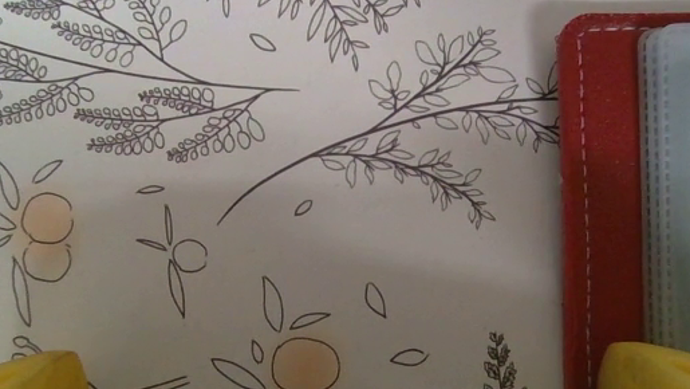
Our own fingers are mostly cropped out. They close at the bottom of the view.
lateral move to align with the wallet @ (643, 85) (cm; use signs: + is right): +5.4
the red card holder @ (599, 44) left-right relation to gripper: right
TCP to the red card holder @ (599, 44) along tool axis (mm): 27
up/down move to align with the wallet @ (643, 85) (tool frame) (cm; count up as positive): +4.7
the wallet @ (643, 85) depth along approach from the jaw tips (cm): 2.2
